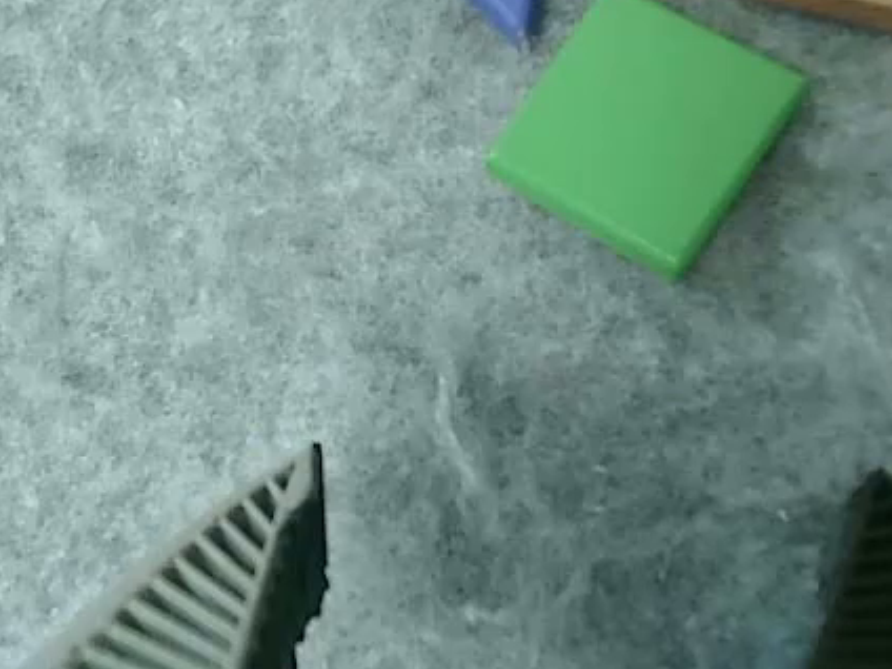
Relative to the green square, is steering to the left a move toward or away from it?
away from

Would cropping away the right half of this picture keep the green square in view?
no

